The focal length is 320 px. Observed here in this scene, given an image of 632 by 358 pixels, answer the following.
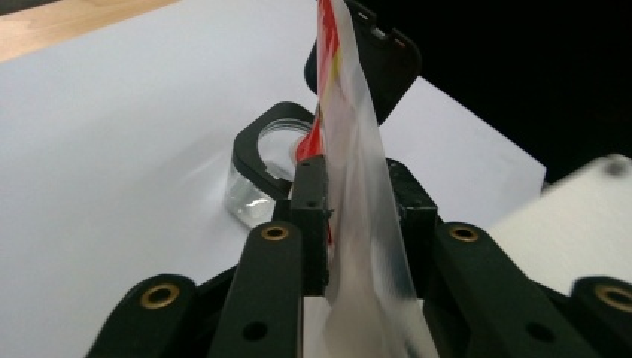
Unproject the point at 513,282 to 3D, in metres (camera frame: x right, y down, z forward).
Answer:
(0.038, 0.020, 0.061)

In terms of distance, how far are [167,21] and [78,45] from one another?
9.6 centimetres

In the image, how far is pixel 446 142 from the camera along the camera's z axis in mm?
411

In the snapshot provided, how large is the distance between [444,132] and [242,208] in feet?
0.960

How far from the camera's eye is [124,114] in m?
0.291

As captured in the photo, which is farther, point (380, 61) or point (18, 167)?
point (18, 167)

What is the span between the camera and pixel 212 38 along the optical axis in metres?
0.376

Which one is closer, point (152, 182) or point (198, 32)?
point (152, 182)

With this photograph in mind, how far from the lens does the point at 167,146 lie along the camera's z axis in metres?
0.288

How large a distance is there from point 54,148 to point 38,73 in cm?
8.4

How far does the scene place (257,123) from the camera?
0.229 meters

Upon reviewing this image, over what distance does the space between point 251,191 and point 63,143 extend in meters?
0.168

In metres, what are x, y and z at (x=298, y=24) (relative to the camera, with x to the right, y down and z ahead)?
(-0.024, -0.210, 0.438)

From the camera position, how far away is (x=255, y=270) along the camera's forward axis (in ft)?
0.212

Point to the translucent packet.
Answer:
(358, 224)

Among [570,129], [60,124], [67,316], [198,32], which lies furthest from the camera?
[570,129]

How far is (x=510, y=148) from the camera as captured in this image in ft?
1.465

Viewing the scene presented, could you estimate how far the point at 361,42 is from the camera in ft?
0.695
